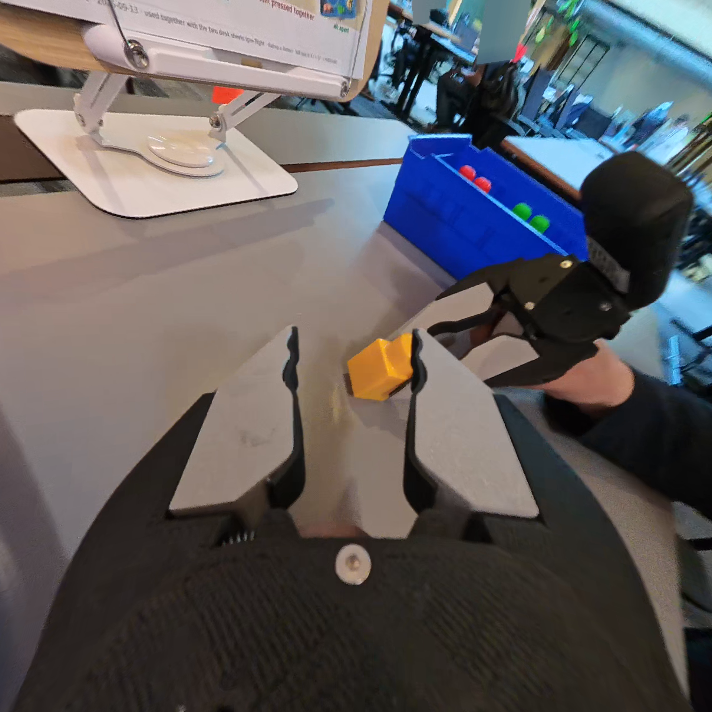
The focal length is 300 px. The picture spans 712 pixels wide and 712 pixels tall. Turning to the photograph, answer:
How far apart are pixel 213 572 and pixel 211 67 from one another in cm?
27.4

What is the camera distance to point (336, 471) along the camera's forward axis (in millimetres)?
199

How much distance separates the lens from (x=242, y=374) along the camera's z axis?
100mm

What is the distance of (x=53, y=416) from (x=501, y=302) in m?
0.29

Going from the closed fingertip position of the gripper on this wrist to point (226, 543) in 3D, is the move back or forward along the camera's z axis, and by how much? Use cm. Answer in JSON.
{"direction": "back", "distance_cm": 9.3}

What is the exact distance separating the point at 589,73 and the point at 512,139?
5.48m

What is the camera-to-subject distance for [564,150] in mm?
2019

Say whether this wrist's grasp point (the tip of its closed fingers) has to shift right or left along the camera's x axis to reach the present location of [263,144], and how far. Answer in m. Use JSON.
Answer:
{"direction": "left", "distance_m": 0.131}

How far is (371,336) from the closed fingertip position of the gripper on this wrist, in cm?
13.2

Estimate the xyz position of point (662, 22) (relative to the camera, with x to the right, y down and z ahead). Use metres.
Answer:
(4.276, -4.659, 4.168)

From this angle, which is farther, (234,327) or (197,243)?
(197,243)

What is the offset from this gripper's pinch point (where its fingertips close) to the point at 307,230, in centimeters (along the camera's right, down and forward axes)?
(-5.5, -13.1, 19.2)

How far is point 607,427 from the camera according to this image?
0.27m

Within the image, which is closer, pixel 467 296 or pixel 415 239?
pixel 467 296

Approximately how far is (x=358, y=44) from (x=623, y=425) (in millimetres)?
417

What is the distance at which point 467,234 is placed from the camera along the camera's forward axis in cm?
36.3

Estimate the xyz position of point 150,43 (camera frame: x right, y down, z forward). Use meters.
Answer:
(-0.114, -0.174, 0.166)

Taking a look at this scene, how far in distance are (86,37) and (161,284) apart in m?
0.14

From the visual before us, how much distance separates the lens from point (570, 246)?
466 millimetres

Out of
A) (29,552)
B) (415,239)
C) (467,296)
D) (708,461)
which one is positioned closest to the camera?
(29,552)

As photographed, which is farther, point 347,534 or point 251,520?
point 347,534

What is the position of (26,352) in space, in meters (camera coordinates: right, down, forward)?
(-0.190, -0.002, 0.172)

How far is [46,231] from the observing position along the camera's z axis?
0.721ft

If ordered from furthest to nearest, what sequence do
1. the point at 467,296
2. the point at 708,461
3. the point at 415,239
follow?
the point at 415,239, the point at 708,461, the point at 467,296

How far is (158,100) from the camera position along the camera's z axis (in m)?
0.39

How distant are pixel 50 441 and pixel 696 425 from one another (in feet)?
1.53

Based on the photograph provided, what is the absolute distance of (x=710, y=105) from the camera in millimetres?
4312
